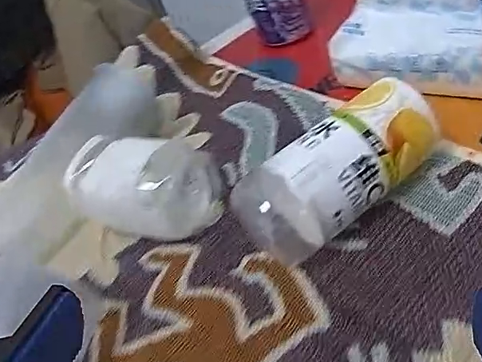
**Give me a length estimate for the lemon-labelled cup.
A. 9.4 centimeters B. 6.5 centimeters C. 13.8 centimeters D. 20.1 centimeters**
C.

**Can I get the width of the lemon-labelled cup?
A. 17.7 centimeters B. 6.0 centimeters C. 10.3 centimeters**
B.

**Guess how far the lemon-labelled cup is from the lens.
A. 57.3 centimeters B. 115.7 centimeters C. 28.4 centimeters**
C.

